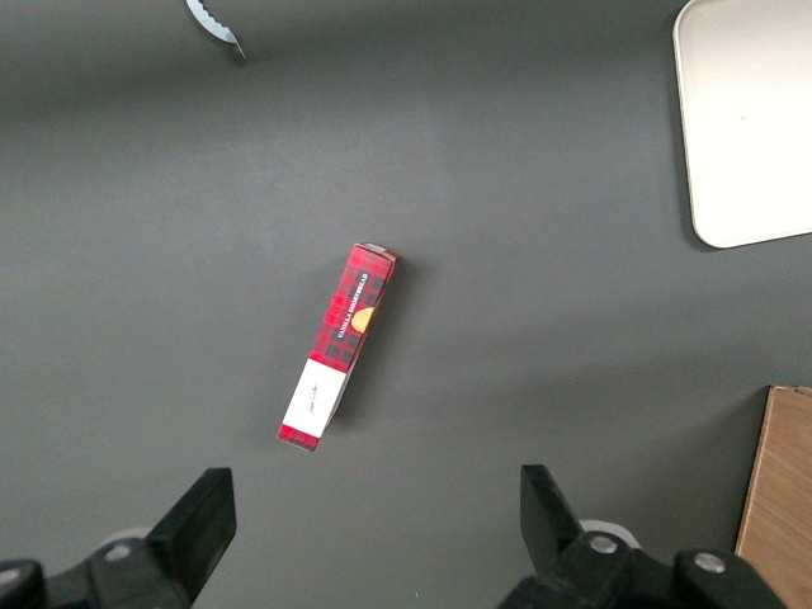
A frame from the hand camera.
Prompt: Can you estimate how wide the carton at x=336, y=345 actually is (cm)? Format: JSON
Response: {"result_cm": 4.3}

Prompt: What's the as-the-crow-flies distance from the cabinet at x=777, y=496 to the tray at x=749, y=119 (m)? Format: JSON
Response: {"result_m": 0.407}

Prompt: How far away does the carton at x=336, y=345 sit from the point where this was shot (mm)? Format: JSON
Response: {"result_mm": 477}

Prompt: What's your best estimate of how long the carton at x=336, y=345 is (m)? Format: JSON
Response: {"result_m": 0.218}

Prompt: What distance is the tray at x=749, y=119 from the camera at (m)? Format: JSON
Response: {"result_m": 0.516}

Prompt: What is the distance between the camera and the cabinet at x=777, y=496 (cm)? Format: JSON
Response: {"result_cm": 53.4}

